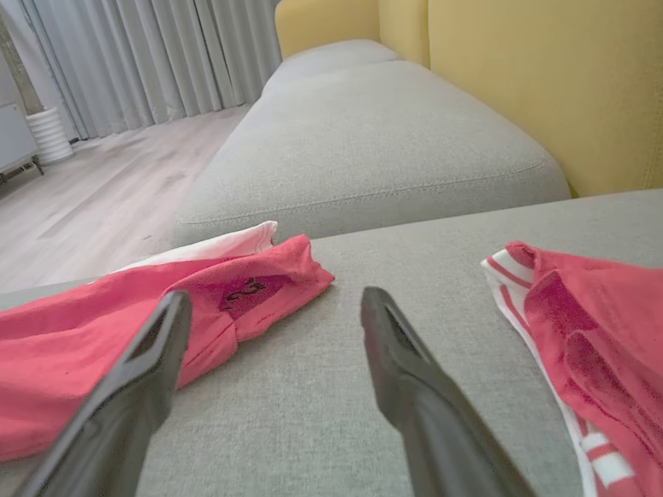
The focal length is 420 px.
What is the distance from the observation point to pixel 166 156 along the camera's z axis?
2410 millimetres

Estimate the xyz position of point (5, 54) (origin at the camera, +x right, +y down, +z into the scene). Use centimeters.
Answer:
(-216.6, -131.1, 256.4)

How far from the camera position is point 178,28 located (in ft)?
10.454

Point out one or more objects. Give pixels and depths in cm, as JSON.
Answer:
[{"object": "folded garment", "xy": [22, 363], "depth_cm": 21.2}]

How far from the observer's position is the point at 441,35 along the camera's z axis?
124.6cm

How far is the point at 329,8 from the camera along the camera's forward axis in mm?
2531

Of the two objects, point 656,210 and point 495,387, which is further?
point 656,210

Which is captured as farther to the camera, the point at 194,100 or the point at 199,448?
the point at 194,100

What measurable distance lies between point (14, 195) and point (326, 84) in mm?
2149

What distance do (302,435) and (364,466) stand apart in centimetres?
3.2

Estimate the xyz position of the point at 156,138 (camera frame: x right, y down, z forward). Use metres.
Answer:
(-1.262, -0.801, 2.941)

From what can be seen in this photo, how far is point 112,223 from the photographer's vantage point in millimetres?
1575

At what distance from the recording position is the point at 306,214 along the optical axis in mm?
573

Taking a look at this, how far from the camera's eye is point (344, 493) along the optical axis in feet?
0.546

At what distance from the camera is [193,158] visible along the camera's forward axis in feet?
7.247

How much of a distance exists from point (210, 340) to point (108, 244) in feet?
4.553

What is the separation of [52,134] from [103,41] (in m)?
0.940

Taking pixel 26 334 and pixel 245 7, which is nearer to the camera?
pixel 26 334
